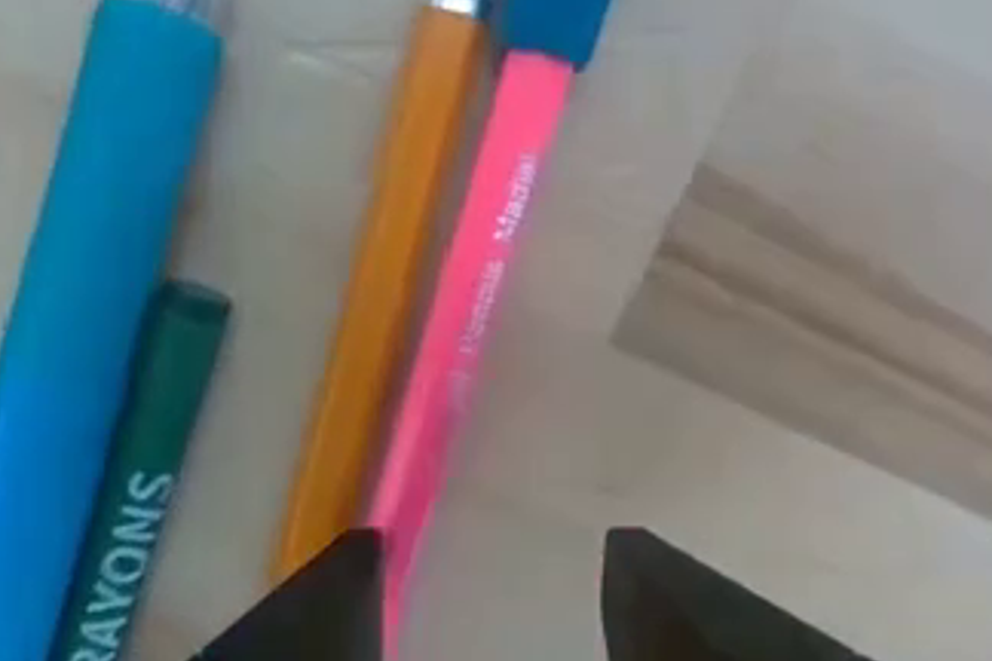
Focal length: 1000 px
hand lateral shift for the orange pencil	0.2 inches to the left
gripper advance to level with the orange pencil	0.6 inches
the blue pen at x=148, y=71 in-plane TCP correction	1.4 inches to the left / 2.0 inches up
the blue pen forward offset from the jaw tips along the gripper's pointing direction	0.4 inches
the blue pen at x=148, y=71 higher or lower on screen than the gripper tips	higher
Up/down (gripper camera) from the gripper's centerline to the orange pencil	up
